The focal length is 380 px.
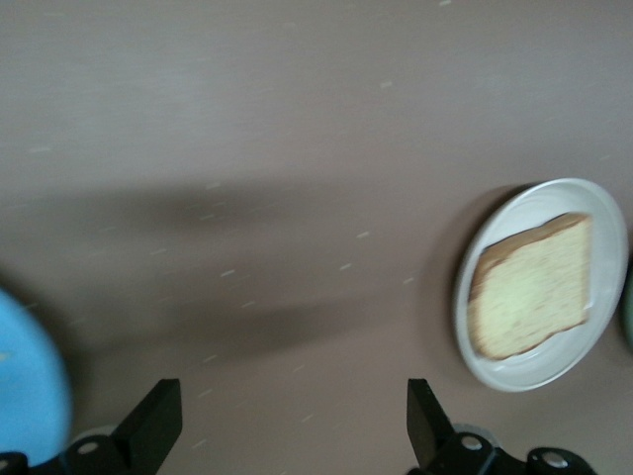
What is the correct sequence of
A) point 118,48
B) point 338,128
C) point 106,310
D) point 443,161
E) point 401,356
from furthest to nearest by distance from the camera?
point 401,356
point 443,161
point 338,128
point 106,310
point 118,48

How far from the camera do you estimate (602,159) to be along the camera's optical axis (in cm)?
37.7

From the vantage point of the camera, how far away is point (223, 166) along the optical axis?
0.249 meters

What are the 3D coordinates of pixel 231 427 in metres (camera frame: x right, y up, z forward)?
(-0.067, -0.142, 0.291)

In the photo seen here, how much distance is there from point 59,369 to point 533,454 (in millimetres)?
236

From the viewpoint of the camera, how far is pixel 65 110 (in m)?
0.212

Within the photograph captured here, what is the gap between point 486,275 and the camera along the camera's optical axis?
1.044 feet

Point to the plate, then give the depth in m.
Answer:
(524, 371), 0.376 m

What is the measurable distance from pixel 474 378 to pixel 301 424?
0.181 m

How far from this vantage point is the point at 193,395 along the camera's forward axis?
274mm

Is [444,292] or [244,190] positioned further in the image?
[444,292]

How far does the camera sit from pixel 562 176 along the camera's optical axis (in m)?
0.362

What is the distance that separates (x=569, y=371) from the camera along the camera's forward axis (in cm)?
43.0

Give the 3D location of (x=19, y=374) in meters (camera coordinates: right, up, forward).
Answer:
(-0.173, -0.076, 0.218)

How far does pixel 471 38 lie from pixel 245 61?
179 mm

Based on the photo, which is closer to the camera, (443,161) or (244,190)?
(244,190)

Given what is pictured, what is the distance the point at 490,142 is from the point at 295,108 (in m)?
0.173

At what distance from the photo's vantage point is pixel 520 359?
38.0 centimetres
